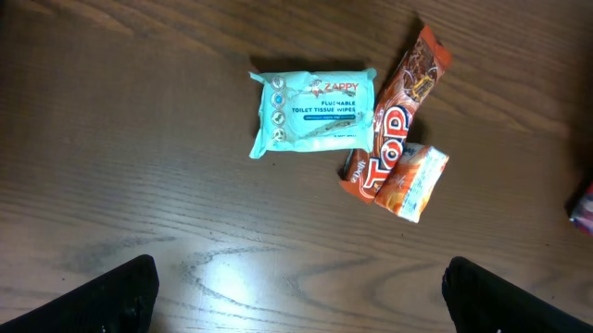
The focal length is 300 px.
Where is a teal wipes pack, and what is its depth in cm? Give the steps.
Pixel: (316, 106)
Opposite edges: (260, 115), (373, 111)
Apparent size = √((373 − 260)² + (115 − 111)²) = 113 px
Real size ≈ 10.8 cm
Distance from the camera = focal length × real size ÷ apparent size = 300 × 10.8 ÷ 113 = 28.7 cm
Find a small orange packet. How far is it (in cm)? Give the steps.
Pixel: (409, 185)
Opposite edges: (395, 213), (428, 146)
Apparent size = √((428 − 395)² + (213 − 146)²) = 75 px
Real size ≈ 7.0 cm
Distance from the camera = focal length × real size ÷ apparent size = 300 × 7.0 ÷ 75 = 28.0 cm
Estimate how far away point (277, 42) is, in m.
0.286
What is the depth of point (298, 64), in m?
0.294
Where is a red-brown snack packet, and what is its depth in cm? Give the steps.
Pixel: (424, 64)
Opposite edges: (353, 193), (436, 41)
Apparent size = √((436 − 353)² + (193 − 41)²) = 173 px
Real size ≈ 17.3 cm
Distance from the camera = focal length × real size ÷ apparent size = 300 × 17.3 ÷ 173 = 30.0 cm
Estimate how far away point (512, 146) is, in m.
0.363
